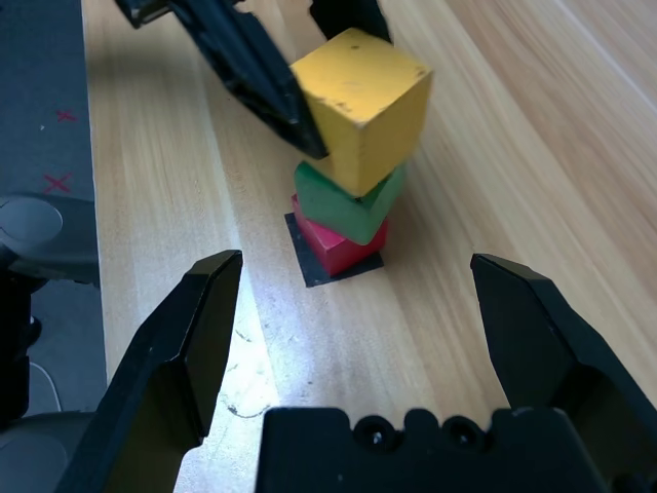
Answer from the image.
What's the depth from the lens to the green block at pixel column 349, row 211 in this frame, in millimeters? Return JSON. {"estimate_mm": 185}
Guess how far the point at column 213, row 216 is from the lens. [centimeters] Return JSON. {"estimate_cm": 26.9}
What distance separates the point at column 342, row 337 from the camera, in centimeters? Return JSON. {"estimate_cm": 22.9}
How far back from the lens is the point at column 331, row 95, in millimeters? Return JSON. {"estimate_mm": 139}
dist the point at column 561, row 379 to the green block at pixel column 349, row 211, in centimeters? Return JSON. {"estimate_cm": 11.8}
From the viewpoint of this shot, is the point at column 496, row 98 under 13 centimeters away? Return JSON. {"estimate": false}
